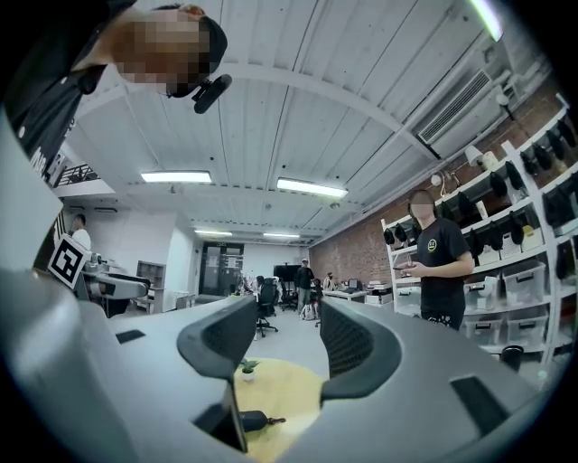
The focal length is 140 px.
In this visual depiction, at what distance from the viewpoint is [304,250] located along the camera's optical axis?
18.002 ft

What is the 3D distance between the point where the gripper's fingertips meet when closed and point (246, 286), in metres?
3.692

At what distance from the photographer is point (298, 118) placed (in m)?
1.397

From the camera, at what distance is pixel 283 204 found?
3380 mm

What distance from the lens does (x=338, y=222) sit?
4.386 metres

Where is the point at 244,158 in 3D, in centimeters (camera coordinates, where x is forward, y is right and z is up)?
(198.1, -68.6, 114.4)

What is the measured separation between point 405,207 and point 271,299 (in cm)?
332.9

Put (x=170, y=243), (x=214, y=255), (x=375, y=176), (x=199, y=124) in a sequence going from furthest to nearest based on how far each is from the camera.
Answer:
(x=214, y=255) → (x=170, y=243) → (x=375, y=176) → (x=199, y=124)

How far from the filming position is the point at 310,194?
297.1cm

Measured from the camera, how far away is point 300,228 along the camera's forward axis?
4.883 m

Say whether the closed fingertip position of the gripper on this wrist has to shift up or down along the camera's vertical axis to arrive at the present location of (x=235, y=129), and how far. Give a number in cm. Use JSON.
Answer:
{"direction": "up", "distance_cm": 137.1}

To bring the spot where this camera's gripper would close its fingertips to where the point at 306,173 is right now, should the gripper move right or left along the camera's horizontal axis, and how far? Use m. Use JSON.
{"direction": "right", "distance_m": 0.355}

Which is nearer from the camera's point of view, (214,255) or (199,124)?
(199,124)

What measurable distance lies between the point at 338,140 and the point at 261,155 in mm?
1164

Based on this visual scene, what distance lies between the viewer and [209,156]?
1.865 meters

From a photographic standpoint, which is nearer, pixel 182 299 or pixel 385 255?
pixel 385 255

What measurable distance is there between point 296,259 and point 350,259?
2.237 meters

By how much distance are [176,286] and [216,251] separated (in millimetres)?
1912

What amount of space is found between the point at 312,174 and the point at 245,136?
1.312 metres

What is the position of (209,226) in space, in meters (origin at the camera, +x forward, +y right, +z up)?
(4.337, -2.700, 0.129)

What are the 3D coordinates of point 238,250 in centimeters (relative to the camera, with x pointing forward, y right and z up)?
(504.6, -185.9, -76.0)

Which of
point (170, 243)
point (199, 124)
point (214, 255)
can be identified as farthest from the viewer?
point (214, 255)

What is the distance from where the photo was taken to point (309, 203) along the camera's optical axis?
9.891 ft

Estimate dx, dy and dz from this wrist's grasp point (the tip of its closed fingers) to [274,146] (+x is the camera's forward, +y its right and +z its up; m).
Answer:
(1.676, -0.183, 1.269)

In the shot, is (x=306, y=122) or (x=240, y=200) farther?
(x=240, y=200)

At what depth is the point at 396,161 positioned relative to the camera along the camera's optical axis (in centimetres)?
186.1

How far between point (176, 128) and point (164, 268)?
3.297m
